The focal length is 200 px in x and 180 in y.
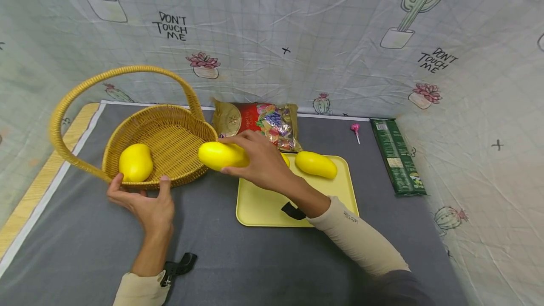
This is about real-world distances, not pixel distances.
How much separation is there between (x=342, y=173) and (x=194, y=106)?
439 millimetres

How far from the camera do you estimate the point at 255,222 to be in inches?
18.68

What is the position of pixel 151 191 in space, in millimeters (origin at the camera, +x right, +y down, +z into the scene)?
(-301, 100, 492)

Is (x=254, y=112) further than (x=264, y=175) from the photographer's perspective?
Yes

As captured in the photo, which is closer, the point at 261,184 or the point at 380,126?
the point at 261,184

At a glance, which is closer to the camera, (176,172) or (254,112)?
(176,172)

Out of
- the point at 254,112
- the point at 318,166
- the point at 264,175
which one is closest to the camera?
the point at 264,175

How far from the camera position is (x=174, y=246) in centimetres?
43.8

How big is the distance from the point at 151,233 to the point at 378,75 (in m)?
0.688

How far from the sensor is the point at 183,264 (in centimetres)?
39.1

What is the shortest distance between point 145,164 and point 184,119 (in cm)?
17.5

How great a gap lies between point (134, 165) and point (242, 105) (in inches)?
13.44

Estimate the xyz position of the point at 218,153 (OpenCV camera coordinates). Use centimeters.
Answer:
(-10.8, -0.2, 39.1)

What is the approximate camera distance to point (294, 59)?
0.534 m

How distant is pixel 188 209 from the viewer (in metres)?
0.482

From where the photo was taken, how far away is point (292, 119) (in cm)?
62.6

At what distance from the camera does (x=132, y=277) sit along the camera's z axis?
1.095ft

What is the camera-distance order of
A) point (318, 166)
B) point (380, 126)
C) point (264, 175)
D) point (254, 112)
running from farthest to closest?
point (380, 126) > point (254, 112) > point (318, 166) > point (264, 175)

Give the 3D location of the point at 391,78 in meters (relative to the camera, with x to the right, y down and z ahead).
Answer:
(0.334, -0.240, 0.568)

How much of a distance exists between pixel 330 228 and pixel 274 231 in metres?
0.168

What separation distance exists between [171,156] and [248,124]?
0.768 ft

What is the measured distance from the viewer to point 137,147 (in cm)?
48.9

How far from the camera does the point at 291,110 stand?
2.123 ft
